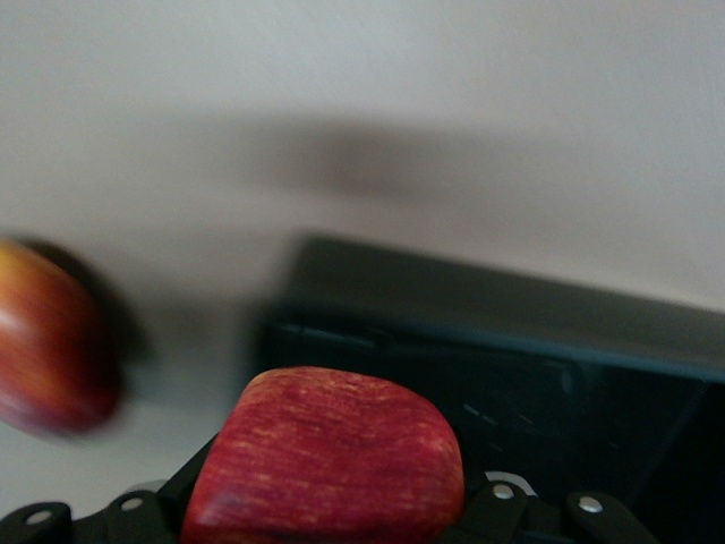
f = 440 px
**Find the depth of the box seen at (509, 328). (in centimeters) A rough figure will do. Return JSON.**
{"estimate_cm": 24}

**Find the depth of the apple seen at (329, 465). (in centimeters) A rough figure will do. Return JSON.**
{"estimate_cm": 11}

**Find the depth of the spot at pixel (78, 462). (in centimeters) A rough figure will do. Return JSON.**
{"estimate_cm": 31}

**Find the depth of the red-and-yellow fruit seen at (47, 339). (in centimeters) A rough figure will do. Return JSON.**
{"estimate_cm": 21}

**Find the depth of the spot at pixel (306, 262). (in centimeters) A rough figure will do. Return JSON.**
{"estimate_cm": 25}

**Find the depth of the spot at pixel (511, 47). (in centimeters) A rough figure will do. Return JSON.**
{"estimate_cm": 21}

